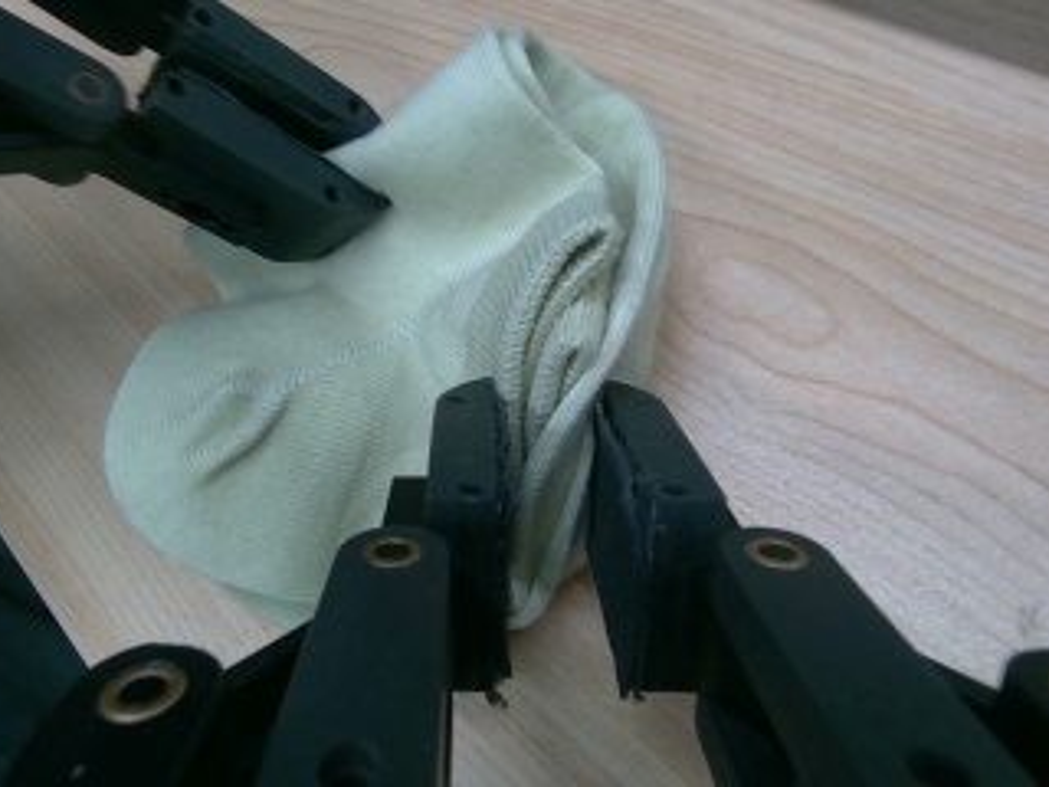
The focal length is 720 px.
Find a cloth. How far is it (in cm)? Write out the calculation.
Position in the image: (496, 286)
Edges: (281, 614), (546, 47)
Apparent size = sqrt((546 - 281)^2 + (614 - 47)^2) = 626 px
Real size: about 9.6 cm
Depth = focal length * real size / apparent size = 720 * 9.6 / 626 = 11.0 cm
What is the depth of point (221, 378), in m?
0.101
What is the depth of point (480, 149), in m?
0.101
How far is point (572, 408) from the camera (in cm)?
8.8
